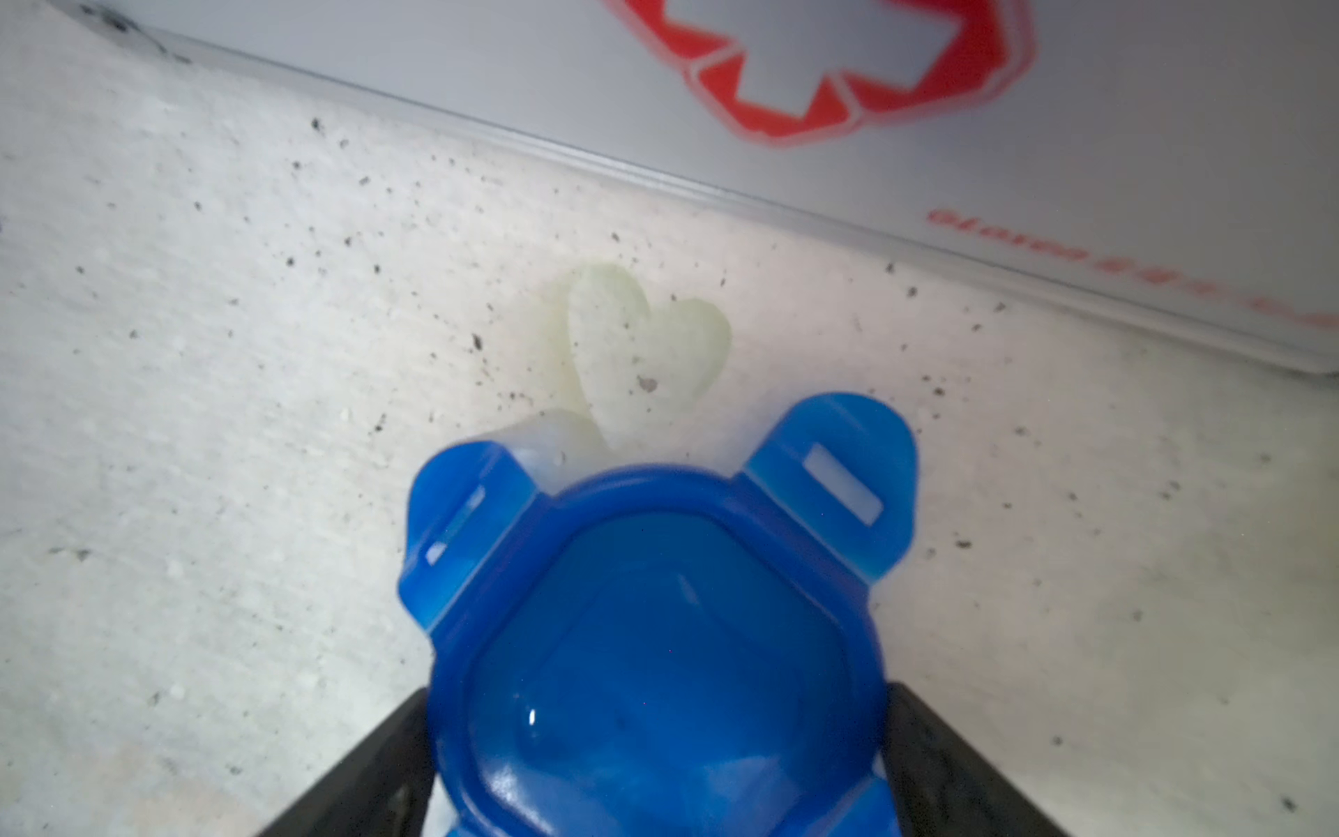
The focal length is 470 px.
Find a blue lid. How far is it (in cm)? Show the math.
Location: (657, 692)
Edges: (413, 615), (867, 615)
Apparent span = 867 − 413 = 454 px
Physical span ≈ 8.5 cm
Distance = focal length × physical span / apparent span = 470 × 8.5 / 454 = 8.8 cm
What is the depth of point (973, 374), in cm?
9.8
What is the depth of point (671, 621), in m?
0.086
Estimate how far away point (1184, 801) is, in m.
0.102
